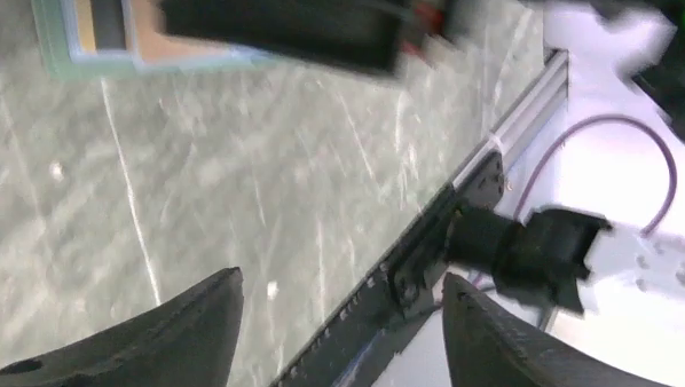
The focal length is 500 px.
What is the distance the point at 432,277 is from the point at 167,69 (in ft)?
1.09

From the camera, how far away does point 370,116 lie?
370 millimetres

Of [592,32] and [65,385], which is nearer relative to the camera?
[65,385]

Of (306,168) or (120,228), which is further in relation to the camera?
(306,168)

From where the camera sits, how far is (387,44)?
6.66 inches

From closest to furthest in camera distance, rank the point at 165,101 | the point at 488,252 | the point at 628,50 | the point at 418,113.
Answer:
the point at 165,101 < the point at 418,113 < the point at 488,252 < the point at 628,50

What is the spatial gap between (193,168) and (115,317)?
88 millimetres

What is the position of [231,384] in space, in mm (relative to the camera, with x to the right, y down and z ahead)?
(-76, 132, 336)

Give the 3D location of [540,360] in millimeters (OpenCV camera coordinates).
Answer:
(33, 28, 80)

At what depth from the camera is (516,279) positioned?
1.376 feet

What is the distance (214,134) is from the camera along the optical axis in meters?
0.28

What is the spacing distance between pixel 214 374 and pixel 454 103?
1.247 feet

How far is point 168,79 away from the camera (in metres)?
0.25

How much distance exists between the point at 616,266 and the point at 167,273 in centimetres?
32.1

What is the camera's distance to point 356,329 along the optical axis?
0.43 meters

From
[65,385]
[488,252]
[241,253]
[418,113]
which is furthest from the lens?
[488,252]

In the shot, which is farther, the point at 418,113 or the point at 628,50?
the point at 628,50

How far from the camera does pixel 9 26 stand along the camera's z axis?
0.20 m

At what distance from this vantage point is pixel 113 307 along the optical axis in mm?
257

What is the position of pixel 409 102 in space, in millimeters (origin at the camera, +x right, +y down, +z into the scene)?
(54, -73, 401)

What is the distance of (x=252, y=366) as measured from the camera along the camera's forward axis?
0.35m

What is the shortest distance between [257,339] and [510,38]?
37.9cm

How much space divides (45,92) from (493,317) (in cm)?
20.0
